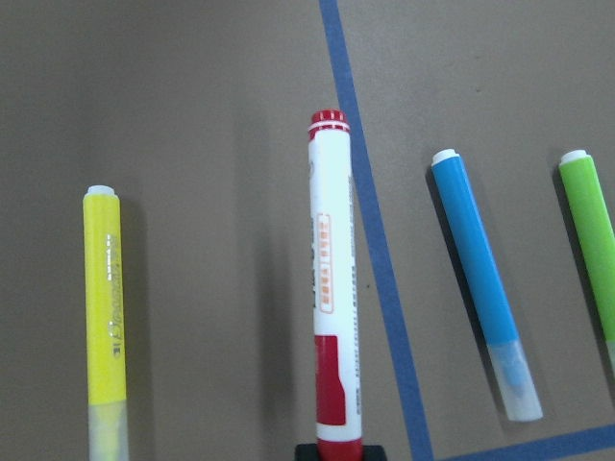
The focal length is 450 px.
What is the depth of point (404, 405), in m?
0.21
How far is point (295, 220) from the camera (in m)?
0.22
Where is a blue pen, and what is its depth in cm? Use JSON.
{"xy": [504, 348], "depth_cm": 20.4}
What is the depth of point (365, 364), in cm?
20.9
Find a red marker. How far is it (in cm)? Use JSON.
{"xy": [336, 322], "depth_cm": 13.7}
